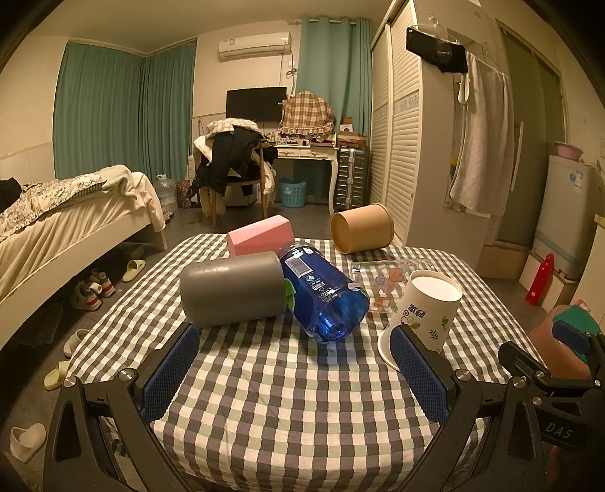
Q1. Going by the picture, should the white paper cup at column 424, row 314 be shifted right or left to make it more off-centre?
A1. right

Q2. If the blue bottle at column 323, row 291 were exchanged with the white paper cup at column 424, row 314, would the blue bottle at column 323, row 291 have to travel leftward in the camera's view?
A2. no

